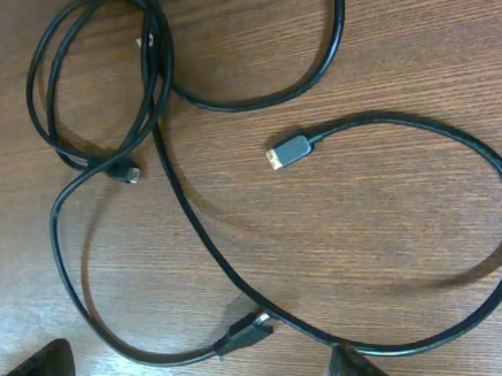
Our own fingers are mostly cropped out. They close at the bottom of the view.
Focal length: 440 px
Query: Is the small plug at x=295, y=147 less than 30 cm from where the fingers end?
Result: yes
